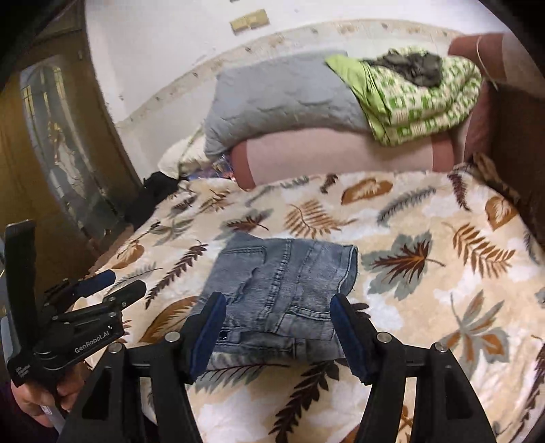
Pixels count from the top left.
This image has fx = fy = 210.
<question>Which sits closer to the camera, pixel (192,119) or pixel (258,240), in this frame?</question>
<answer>pixel (258,240)</answer>
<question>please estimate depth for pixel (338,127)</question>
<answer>about 56.0cm</answer>
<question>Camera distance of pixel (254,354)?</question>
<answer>about 23.9cm</answer>
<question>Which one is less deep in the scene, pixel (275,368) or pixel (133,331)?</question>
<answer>pixel (275,368)</answer>
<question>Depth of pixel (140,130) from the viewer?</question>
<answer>about 102.6cm</answer>
